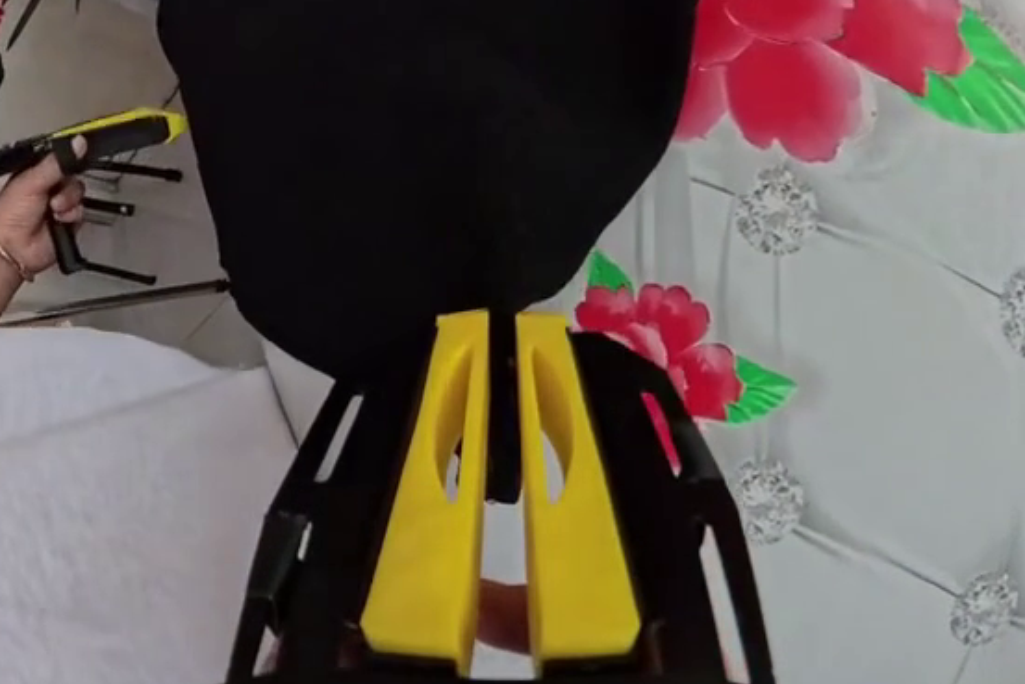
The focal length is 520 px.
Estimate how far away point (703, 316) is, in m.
0.198
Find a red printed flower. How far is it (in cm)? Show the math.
Position in the image: (664, 327)
Endpoints: (606, 288), (741, 393)
Span in the image = √((741 - 606)² + (393 - 288)²) = 171 px
Actual span ≈ 7.1 cm
Distance = focal length × actual span / span in the image = 520 × 7.1 / 171 = 21.6 cm
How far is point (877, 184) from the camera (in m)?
0.167
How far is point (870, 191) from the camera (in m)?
0.168
